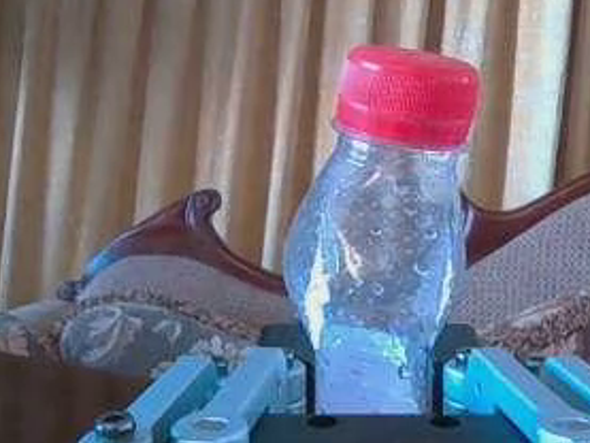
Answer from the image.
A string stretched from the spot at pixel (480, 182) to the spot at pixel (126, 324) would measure 1.1m.
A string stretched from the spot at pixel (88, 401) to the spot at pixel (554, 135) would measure 1.8m.
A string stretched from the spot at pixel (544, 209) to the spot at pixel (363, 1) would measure 0.9m.
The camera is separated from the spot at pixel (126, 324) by 1.7m.
